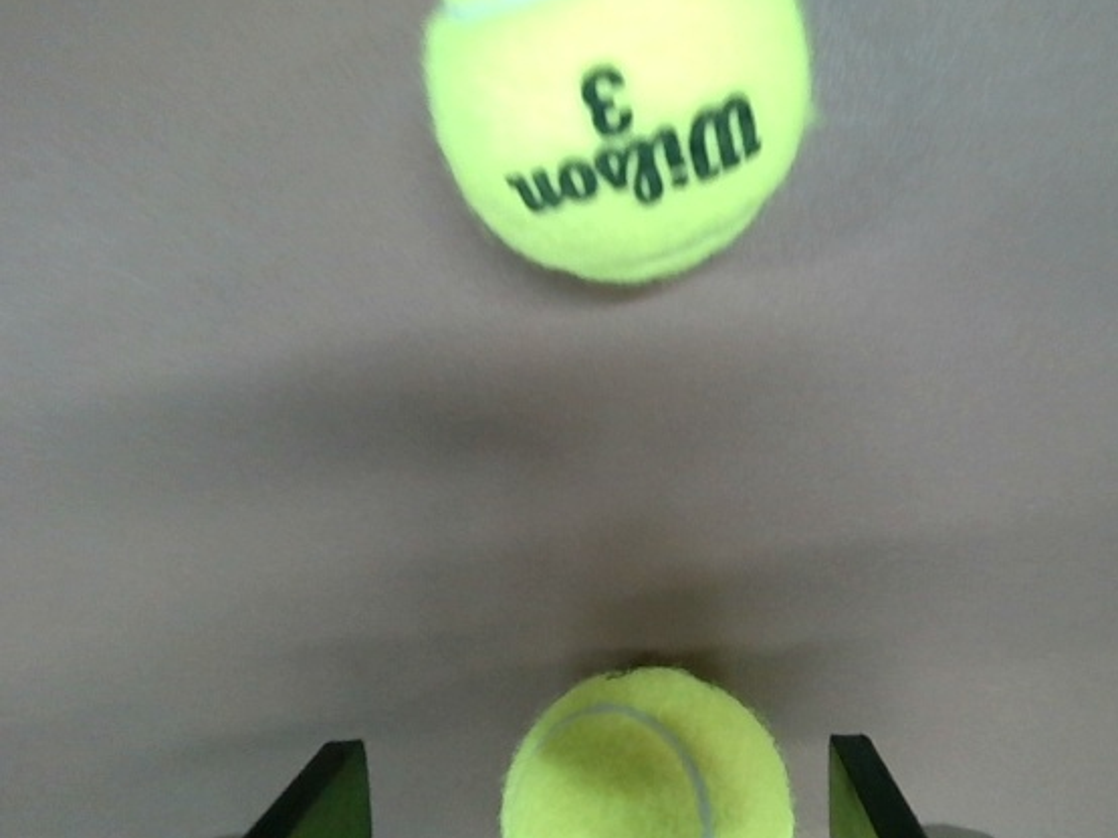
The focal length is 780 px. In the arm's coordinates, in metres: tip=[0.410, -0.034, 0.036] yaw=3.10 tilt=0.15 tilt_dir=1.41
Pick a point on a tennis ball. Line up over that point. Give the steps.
Tennis ball: at (620, 120)
Where the gripper would land: (600, 739)
Gap right in the picture ≈ 0.008 m
Gap up in the picture ≈ 0.120 m
Picture right, in the arm's axes = (cos(yaw), sin(yaw)) = (cos(3.10), sin(3.10)) = (-0.999, 0.042)
Picture up, in the arm's axes = (-sin(yaw), cos(yaw)) = (-0.042, -0.999)
Move = gap right × picture right + gap up × picture up = 0.008 × (-0.999, 0.042) + 0.120 × (-0.042, -0.999) = (-0.013, -0.120) m
New position = tip + move = (0.410, -0.034) + (-0.013, -0.120) = (0.397, -0.154) m
Length of the move = √((-0.013)² + (-0.120)²) = 0.121 m
Already lined up (within 0.02 m)? 0.121 ≥ 0.02, so no
